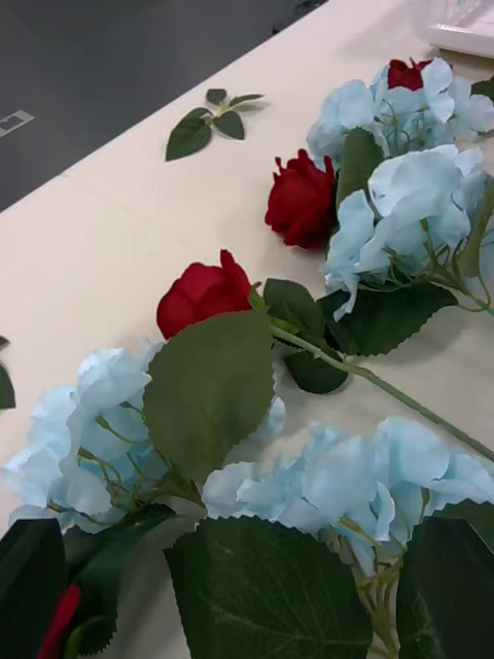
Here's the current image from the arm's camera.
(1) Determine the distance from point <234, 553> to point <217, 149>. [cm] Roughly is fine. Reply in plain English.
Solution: Point <217, 149> lies at a distance from point <234, 553> of about 43 cm.
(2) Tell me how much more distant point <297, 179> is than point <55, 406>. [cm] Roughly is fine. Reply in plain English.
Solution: The extra depth of point <297, 179> over point <55, 406> is 13 cm.
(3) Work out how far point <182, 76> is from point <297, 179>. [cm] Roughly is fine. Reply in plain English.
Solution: From point <182, 76> to point <297, 179> it is 232 cm.
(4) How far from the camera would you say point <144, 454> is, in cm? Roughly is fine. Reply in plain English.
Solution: Point <144, 454> is at a depth of 23 cm.
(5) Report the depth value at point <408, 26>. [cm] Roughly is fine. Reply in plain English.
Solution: Relative to the camera, point <408, 26> sits at a depth of 62 cm.
